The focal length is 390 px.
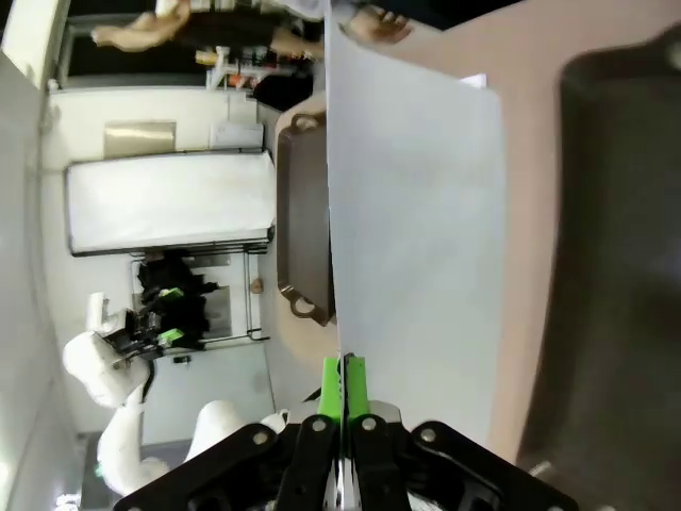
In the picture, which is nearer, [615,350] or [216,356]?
[615,350]

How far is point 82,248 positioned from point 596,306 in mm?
4468

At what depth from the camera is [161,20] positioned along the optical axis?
68.68 inches

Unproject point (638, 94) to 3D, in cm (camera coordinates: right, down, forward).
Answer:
(22.4, -13.0, 20.4)

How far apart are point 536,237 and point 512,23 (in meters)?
0.218

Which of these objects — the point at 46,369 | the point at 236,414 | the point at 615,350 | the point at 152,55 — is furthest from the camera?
the point at 152,55

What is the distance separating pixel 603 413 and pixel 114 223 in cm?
432.6

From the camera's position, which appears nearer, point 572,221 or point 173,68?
point 572,221

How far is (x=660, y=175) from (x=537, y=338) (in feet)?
0.611

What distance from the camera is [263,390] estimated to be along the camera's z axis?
15.215 feet

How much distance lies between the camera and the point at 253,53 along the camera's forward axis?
2668 millimetres

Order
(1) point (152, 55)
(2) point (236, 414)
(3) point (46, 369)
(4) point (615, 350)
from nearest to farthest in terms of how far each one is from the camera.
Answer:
(4) point (615, 350)
(2) point (236, 414)
(3) point (46, 369)
(1) point (152, 55)

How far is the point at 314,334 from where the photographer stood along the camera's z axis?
0.812 meters

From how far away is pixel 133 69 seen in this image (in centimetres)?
353.1

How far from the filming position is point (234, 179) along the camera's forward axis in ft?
12.876

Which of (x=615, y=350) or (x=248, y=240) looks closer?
(x=615, y=350)

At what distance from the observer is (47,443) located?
2.765 meters

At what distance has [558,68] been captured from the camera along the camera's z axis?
0.271 metres

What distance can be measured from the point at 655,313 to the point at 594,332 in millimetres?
59

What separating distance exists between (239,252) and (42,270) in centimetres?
238.3

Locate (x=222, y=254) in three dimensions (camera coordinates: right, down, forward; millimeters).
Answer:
(-1354, -148, 4261)

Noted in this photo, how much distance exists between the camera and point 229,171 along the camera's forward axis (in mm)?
3899

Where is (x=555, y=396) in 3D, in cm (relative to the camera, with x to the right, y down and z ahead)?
(19.2, 11.5, 29.4)
